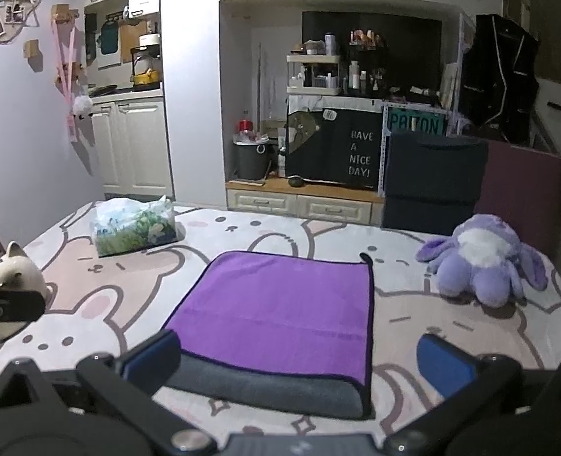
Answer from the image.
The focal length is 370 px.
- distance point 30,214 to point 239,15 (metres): 1.91
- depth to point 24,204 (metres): 1.02
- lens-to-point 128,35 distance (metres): 2.64
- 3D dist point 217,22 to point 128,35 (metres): 1.18
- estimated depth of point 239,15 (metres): 2.21
